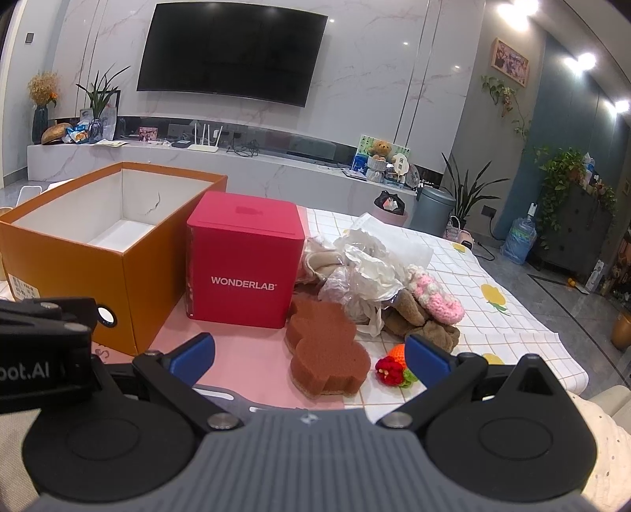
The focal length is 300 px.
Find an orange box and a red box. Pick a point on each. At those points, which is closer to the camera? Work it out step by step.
Orange box: at (106, 235), depth ~ 39.5 cm
Red box: at (246, 242), depth ~ 27.5 cm
Comparison: 27.5 < 39.5
Closer to the camera: red box
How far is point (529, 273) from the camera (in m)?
2.04
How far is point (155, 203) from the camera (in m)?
0.44
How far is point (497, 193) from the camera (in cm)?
212.0
